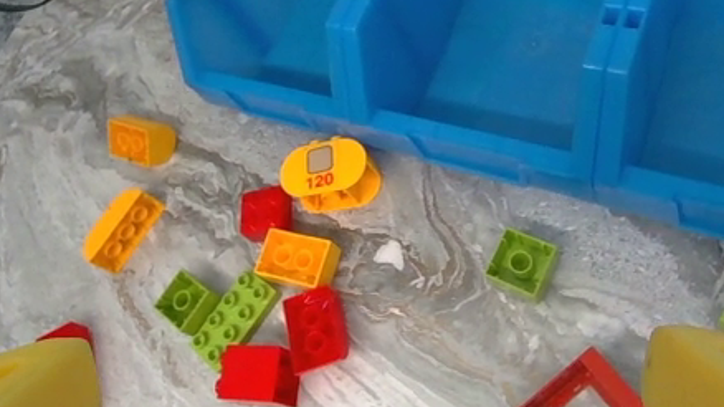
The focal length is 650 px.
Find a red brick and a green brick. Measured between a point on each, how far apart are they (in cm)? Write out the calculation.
Red brick: pixel (314, 326), depth ≈ 39.4 cm
Green brick: pixel (521, 262), depth ≈ 37.4 cm
Offset in the image plane ≈ 12.9 cm
Depth offset = 39.4 − 37.4 = 2.0 cm
Distance = √(offset in the image plane² + depth offset²) = √(12.9² + 2.0²) = 13.1 cm
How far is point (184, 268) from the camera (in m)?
0.474
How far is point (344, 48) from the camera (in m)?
0.387
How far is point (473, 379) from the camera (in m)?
0.365
